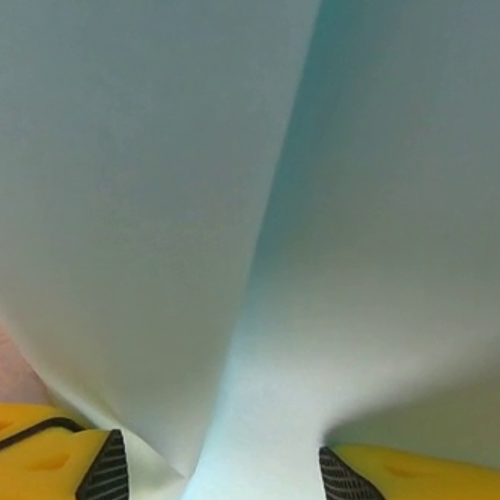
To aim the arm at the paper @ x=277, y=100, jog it 0.004 m right and 0.057 m up.
